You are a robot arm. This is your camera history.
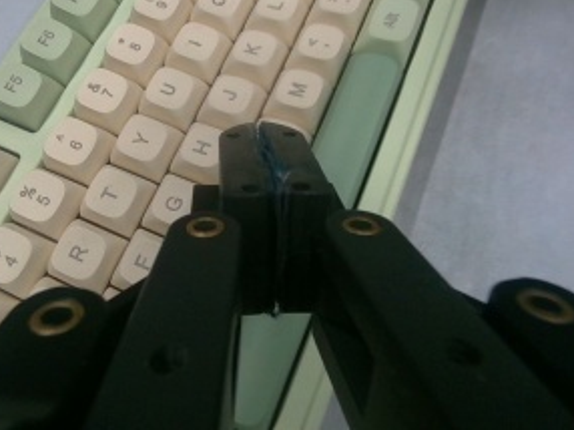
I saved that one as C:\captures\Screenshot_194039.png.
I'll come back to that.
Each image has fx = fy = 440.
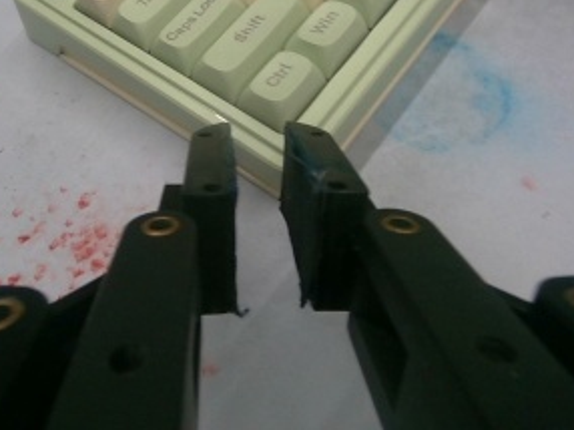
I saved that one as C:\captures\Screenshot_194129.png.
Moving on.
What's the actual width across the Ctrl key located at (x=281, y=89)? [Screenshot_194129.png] 2.2 cm.
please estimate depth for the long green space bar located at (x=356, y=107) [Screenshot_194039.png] 13.1 cm.
